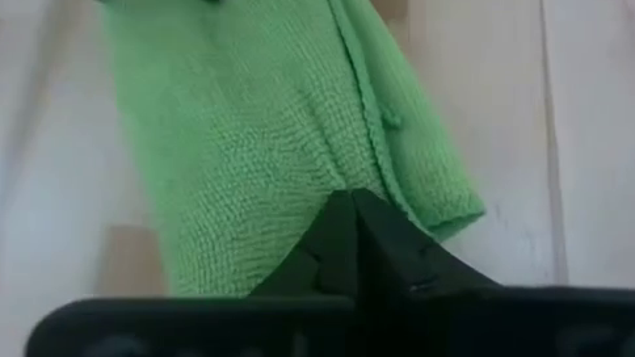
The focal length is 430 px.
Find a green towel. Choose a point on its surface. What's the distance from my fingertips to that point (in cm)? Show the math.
Where the fingertips would meet: at (346, 206), depth ≈ 10.9 cm
Green towel: at (278, 116), depth ≈ 12.5 cm
Forward = object depth - fingertip depth = 12.5 - 10.9 = 1.6 cm
Right of the fingertips ≈ -1.8 cm
Down from the fingertips ≈ -2.4 cm
Straight-line distance = sqrt(forward^2 + right^2 + down^2) = sqrt(1.6^2 + (-1.8)^2 + (-2.4)^2) = 3.4 cm
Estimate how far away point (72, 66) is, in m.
0.14
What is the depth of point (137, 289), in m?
0.12
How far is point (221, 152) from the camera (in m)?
0.12
